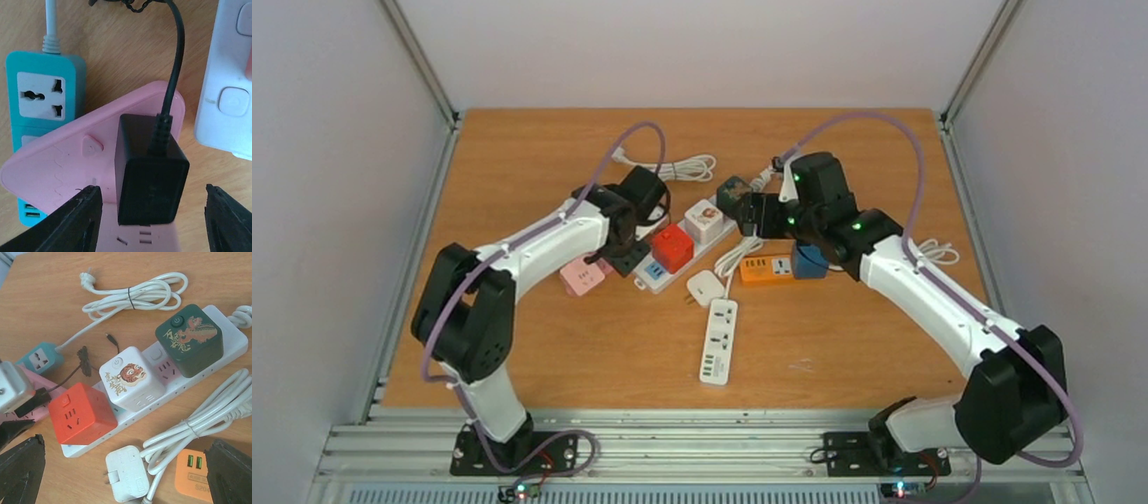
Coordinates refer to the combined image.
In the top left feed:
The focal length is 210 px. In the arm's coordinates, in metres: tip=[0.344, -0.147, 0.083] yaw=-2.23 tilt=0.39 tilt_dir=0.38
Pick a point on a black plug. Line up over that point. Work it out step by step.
Black plug: pixel (152, 174)
Spot straight below the gripper: (152, 197)
Offset right in the image: about 0.004 m
Offset up in the image: about 0.018 m
Image right, in the arm's axes = (cos(yaw), sin(yaw)) = (cos(-2.23), sin(-2.23)) = (-0.612, -0.790)
Image up, in the arm's axes = (-sin(yaw), cos(yaw)) = (0.790, -0.612)
Move = offset right * image right + offset up * image up = 0.004 * (-0.612, -0.790) + 0.018 * (0.790, -0.612) = (0.012, -0.014) m
Target = tip + move = (0.344, -0.147) + (0.012, -0.014) = (0.356, -0.161) m
Length of the move = sqrt(0.012^2 + (-0.014)^2) = 0.018 m
Lined up to begin with (within 0.02 m)? 0.018 < 0.02, so yes
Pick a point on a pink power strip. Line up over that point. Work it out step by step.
Pink power strip: pixel (64, 163)
Spot straight below the gripper: (152, 197)
Offset right in the image: about -0.070 m
Offset up in the image: about -0.003 m
Image right, in the arm's axes = (cos(yaw), sin(yaw)) = (cos(-2.23), sin(-2.23)) = (-0.612, -0.790)
Image up, in the arm's axes = (-sin(yaw), cos(yaw)) = (0.790, -0.612)
Move = offset right * image right + offset up * image up = -0.070 * (-0.612, -0.790) + (-0.003) * (0.790, -0.612) = (0.040, 0.057) m
Target = tip + move = (0.344, -0.147) + (0.040, 0.057) = (0.384, -0.090) m
Length of the move = sqrt(0.040^2 + 0.057^2) = 0.070 m
Lined up to begin with (within 0.02 m)? 0.070 >= 0.02, so no
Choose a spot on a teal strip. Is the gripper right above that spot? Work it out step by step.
Teal strip: pixel (42, 100)
Spot straight below the gripper: (152, 197)
Offset right in the image: about -0.100 m
Offset up in the image: about 0.035 m
Image right, in the arm's axes = (cos(yaw), sin(yaw)) = (cos(-2.23), sin(-2.23)) = (-0.612, -0.790)
Image up, in the arm's axes = (-sin(yaw), cos(yaw)) = (0.790, -0.612)
Move = offset right * image right + offset up * image up = -0.100 * (-0.612, -0.790) + 0.035 * (0.790, -0.612) = (0.089, 0.058) m
Target = tip + move = (0.344, -0.147) + (0.089, 0.058) = (0.433, -0.089) m
Length of the move = sqrt(0.089^2 + 0.058^2) = 0.106 m
Lined up (within 0.02 m)? 0.106 >= 0.02, so no
